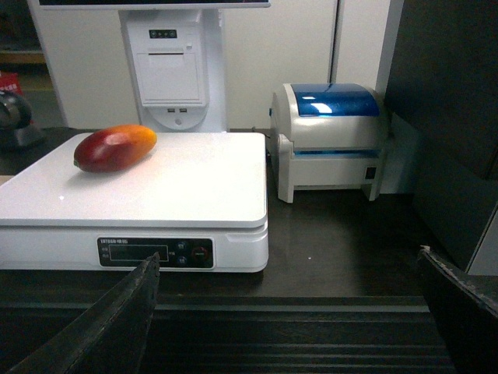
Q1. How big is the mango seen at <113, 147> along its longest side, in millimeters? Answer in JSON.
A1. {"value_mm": 112}

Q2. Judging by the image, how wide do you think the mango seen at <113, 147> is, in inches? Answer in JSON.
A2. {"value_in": 2.3}

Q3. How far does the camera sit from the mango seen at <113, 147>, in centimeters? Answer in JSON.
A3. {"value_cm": 41.3}

